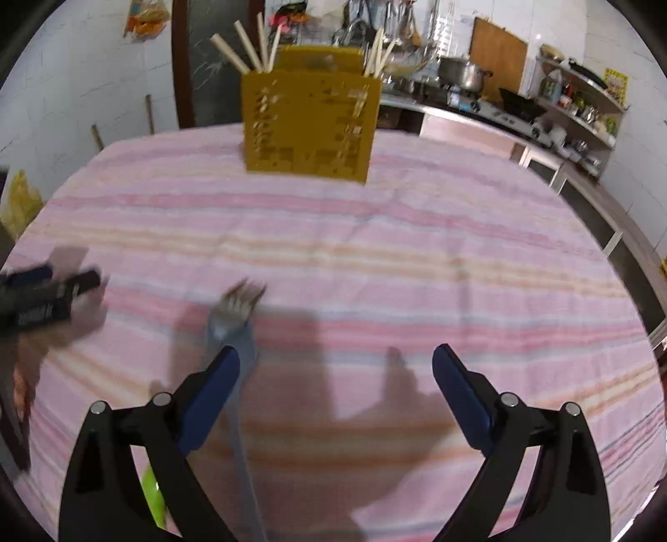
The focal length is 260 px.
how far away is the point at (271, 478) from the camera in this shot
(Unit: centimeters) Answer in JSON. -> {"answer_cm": 9.5}
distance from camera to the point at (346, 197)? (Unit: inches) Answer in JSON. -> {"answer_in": 10.2}
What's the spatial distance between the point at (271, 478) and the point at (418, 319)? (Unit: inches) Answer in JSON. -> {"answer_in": 5.3}
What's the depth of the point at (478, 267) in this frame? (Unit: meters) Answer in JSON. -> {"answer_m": 0.207}
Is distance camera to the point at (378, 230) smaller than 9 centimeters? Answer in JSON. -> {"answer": false}
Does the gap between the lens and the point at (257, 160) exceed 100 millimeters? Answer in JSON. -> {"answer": true}
